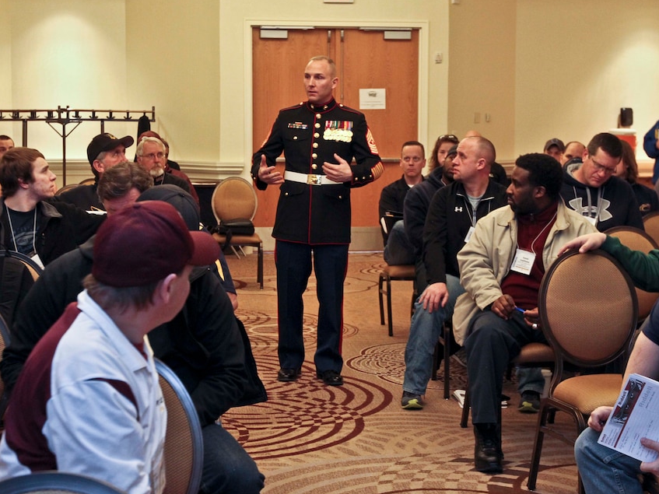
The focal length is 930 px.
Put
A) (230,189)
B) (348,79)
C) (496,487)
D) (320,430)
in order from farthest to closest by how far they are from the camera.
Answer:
(348,79) → (230,189) → (320,430) → (496,487)

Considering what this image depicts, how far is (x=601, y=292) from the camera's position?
3.79 metres

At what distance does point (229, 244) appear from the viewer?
28.6ft

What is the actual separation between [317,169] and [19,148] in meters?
1.80

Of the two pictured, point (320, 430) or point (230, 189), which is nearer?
point (320, 430)

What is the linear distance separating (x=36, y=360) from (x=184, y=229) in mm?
381

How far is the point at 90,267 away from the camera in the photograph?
102 inches

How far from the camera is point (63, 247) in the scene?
4.20 metres

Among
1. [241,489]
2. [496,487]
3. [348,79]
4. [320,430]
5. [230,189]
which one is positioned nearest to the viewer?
[241,489]

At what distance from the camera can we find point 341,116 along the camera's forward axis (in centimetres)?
555

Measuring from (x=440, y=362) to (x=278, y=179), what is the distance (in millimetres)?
1576

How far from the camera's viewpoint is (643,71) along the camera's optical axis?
513 inches

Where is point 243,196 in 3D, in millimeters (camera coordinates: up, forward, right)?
(496, 9114, -839)

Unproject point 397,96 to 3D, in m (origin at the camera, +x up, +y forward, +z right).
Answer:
(1.84, 11.37, 0.83)

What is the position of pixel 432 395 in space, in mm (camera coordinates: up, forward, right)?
(-834, 5199, 581)

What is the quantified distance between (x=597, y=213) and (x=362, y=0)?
6.52m

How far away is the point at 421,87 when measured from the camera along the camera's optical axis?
11.3 meters

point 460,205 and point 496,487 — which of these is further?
point 460,205

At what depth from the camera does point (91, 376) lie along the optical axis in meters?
1.71

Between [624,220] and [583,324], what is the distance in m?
1.67

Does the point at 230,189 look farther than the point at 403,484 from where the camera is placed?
Yes

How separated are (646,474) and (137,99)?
10522 mm

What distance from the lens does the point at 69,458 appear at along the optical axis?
169cm
